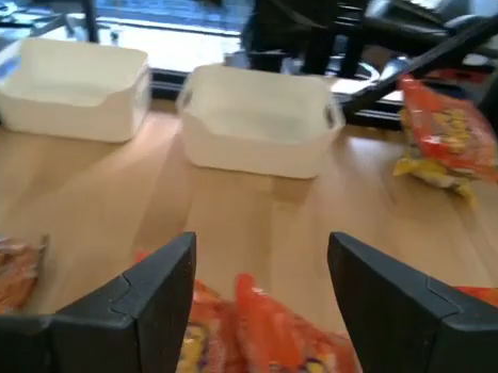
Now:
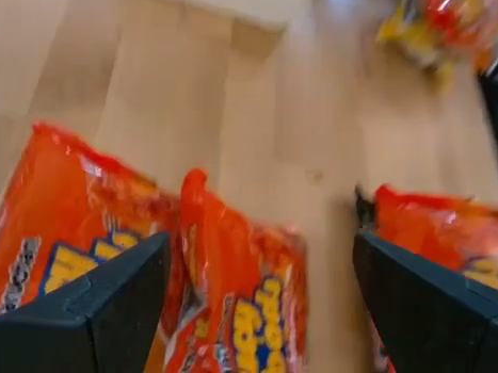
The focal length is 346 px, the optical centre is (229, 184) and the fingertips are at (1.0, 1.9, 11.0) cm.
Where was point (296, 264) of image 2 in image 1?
[342, 356]
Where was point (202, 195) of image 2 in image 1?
[248, 289]
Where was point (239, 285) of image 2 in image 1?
[283, 357]
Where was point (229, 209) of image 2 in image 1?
[271, 299]
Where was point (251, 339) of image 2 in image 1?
out of view
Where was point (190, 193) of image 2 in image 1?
[239, 289]
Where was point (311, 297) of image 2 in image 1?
out of view
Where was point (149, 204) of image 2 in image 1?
[213, 305]
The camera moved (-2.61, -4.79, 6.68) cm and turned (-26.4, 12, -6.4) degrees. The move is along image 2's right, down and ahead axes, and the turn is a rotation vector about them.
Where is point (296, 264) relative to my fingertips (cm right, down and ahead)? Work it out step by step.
Same point in image 1: (342, 356)
Lens distortion: small
With the camera's turn undone = (342, 356) rotated by (26.4, -12, 6.4) degrees = (249, 187)
Disparity in y = 187 - 264 = -77 px
Pixels from centre = 187 - 184 = 3 px
Depth = (focal length · move down - pixels from centre · move ahead) / disparity = (346 · (-4.79) - 3 · 6.68) / (-77) = (-1657.34 - 20.04) / (-77) = -1677.38 / (-77) = 21.8 cm
Right of the camera = (x - centre x) · depth / focal length = (296 - 229) · 21.8 / 346 = 4.2 cm
Down from the camera = (y - centre y) · depth / focal length = (264 - 184) · 21.8 / 346 = 5.0 cm
Offset = (right, down, depth) - fingertips = (4.2, 5.0, 21.8) - (1.0, 1.9, 11.0) = (3.2, 3.1, 10.8) cm
Between the fingers? no
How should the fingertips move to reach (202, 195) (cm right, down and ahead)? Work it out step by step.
Same point in image 1: (248, 289)
Lens distortion: small
With the camera's turn undone = (248, 289) rotated by (26.4, -12, 6.4) degrees = (172, 123)
Disparity in y = 123 - 195 = -72 px
Pixels from centre = 123 - 184 = -61 px
Depth = (focal length · move down - pixels from centre · move ahead) / disparity = (346 · (-4.79) - (-61) · 6.68) / (-72) = (-1657.34 - (-407.48)) / (-72) = -1249.86 / (-72) = 17.4 cm
Right of the camera = (x - centre x) · depth / focal length = (202 - 229) · 17.4 / 346 = -1.4 cm
Down from the camera = (y - centre y) · depth / focal length = (195 - 184) · 17.4 / 346 = 0.6 cm
Offset = (right, down, depth) - fingertips = (-1.4, 0.6, 17.4) - (1.0, 1.9, 11.0) = (-2.4, -1.3, 6.4) cm
Between the fingers? no
